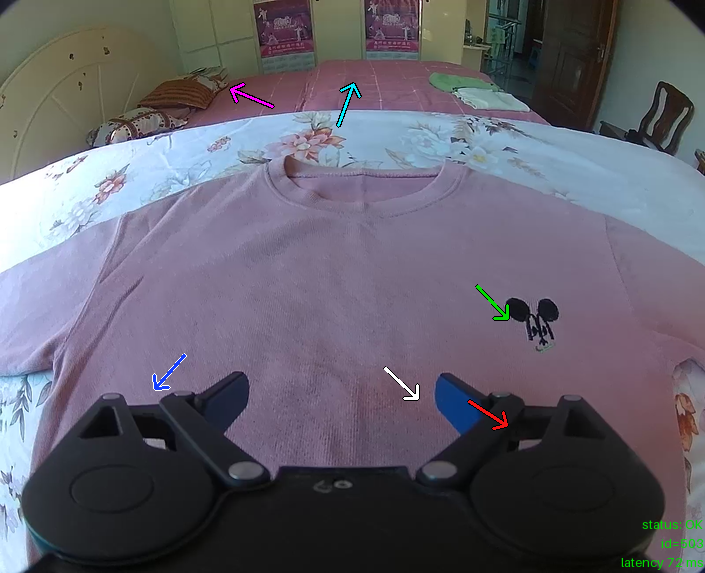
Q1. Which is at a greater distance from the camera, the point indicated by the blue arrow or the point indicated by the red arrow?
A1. the point indicated by the blue arrow

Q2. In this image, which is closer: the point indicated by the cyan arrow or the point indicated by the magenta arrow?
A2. the point indicated by the cyan arrow

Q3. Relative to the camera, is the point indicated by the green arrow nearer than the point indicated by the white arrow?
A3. no

